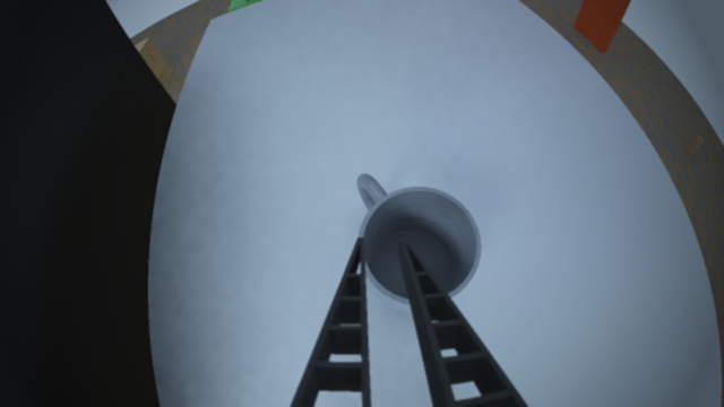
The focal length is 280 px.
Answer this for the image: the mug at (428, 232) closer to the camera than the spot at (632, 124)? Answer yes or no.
yes
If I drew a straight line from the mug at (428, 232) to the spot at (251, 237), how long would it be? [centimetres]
16.2 centimetres
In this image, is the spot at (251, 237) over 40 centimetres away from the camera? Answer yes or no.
no
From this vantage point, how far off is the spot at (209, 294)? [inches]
8.8 inches
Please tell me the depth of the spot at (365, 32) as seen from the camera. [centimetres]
38.2 centimetres
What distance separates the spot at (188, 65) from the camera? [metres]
1.909 metres
